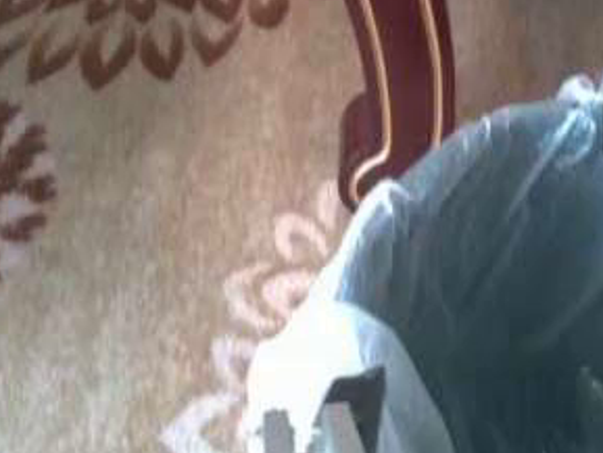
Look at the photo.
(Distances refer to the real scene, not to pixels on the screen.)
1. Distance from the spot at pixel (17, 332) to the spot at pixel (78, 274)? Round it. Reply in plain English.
The spot at pixel (78, 274) and the spot at pixel (17, 332) are 2 inches apart.
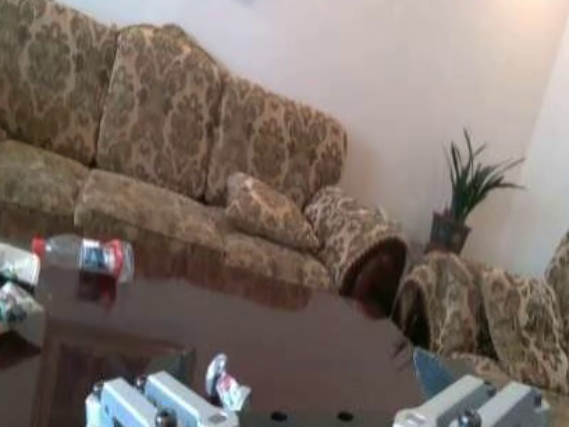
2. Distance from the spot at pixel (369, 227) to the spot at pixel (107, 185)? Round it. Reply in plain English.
The spot at pixel (107, 185) and the spot at pixel (369, 227) are 47 inches apart.
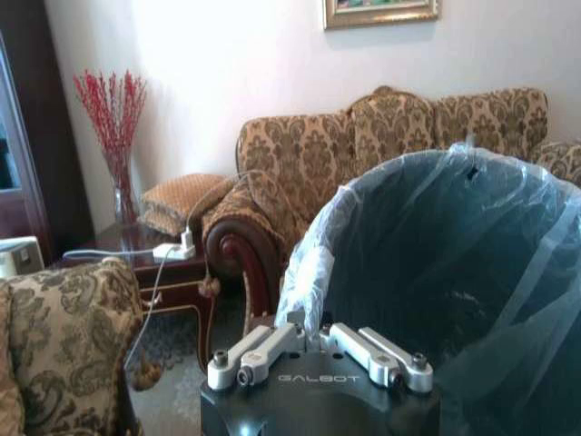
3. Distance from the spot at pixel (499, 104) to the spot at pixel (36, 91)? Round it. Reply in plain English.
The spot at pixel (36, 91) and the spot at pixel (499, 104) are 117 inches apart.
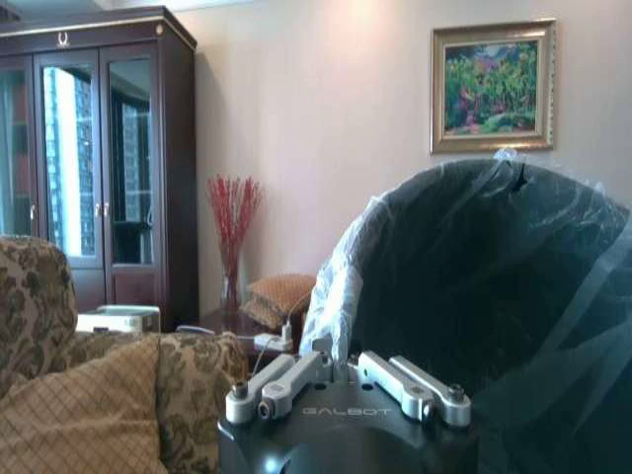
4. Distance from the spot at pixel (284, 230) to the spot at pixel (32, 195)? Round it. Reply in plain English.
The spot at pixel (32, 195) and the spot at pixel (284, 230) are 74 inches apart.
